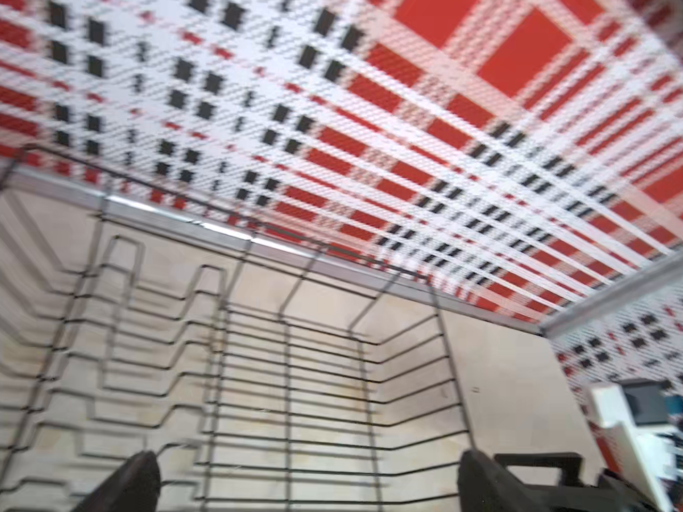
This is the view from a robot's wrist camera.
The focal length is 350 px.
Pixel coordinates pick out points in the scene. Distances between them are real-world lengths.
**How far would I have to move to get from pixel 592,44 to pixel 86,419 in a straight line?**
599 mm.

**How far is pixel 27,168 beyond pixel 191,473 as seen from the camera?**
86 mm.

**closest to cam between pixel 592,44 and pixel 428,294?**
Pixel 592,44.

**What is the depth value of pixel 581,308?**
811 mm.

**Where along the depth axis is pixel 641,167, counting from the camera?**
542 mm.

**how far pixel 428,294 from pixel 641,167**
343 mm.

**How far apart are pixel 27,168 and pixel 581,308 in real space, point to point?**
1013 mm.

